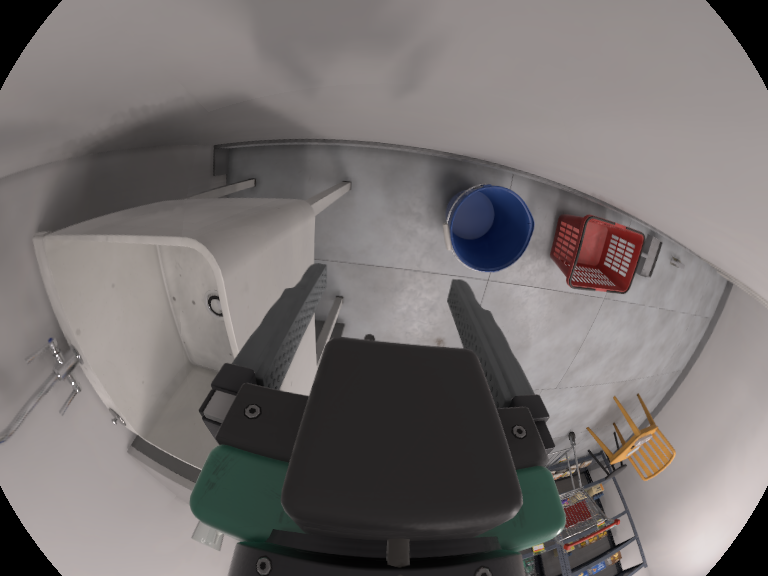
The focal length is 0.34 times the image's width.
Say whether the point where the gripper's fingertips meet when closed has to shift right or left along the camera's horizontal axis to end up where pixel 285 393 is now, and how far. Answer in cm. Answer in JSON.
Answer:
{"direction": "left", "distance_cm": 2.8}

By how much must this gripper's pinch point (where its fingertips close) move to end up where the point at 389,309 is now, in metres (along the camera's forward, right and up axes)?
(1.010, 0.022, -0.101)

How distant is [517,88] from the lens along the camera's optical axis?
14.2 centimetres

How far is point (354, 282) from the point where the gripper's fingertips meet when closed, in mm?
965

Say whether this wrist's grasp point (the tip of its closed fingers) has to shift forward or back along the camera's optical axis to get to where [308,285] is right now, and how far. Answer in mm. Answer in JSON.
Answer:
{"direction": "back", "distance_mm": 33}

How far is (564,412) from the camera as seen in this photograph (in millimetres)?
1566

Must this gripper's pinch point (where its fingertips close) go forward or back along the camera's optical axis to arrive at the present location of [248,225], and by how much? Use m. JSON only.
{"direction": "forward", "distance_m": 0.068}

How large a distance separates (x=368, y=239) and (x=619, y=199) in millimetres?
936

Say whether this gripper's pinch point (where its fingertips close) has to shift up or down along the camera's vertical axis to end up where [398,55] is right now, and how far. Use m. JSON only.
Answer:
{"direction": "up", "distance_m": 0.158}

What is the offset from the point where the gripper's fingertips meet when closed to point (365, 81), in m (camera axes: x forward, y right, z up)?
(0.024, -0.021, 0.193)

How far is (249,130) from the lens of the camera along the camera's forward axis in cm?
50.7

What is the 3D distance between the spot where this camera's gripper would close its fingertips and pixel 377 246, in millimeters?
897

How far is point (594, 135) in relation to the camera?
0.563 feet

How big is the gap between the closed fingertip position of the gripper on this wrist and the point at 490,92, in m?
0.19

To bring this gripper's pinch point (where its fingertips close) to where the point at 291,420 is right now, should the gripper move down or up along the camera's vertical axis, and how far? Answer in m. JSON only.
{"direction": "down", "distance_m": 0.034}

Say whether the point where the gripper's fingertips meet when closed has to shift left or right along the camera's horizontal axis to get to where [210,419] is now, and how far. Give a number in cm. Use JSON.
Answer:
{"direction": "left", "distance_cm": 5.3}

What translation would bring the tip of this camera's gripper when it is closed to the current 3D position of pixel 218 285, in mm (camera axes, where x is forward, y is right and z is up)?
(7, -133, -1)

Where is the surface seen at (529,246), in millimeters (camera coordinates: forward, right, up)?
(1016, 642, 183)

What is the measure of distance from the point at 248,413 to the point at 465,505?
0.05 meters

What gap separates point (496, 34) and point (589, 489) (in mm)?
3791
